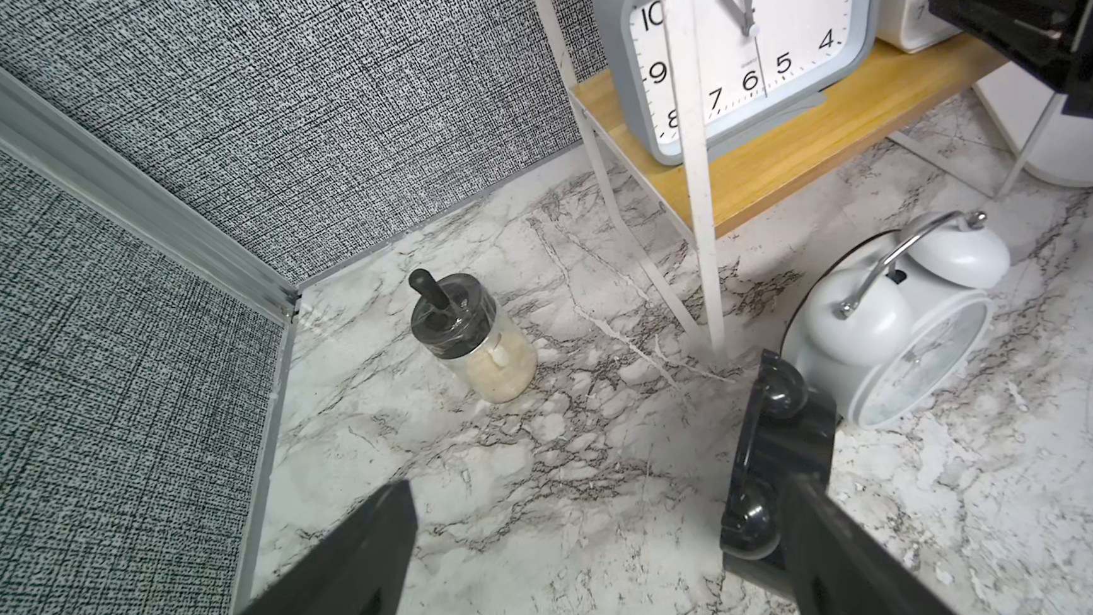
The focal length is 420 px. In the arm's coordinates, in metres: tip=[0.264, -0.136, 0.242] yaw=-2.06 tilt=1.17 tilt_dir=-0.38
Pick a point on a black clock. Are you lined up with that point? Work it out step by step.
Black clock: pixel (774, 440)
Where the gripper would land, going straight down: (688, 588)
Gap right in the picture ≈ 0.060 m
Gap up in the picture ≈ 0.048 m
Picture right, in the arm's axes = (cos(yaw), sin(yaw)) = (cos(-2.06), sin(-2.06)) = (-0.470, -0.883)
Picture up, in the arm's axes = (-sin(yaw), cos(yaw)) = (0.883, -0.470)
Move = gap right × picture right + gap up × picture up = 0.060 × (-0.470, -0.883) + 0.048 × (0.883, -0.470) = (0.014, -0.076) m
Goal = tip + move = (0.264, -0.136) + (0.014, -0.076) = (0.278, -0.212) m
Distance to move = √(0.014² + (-0.076)²) = 0.077 m
Lined up (within 0.02 m)? 0.077 ≥ 0.02, so no
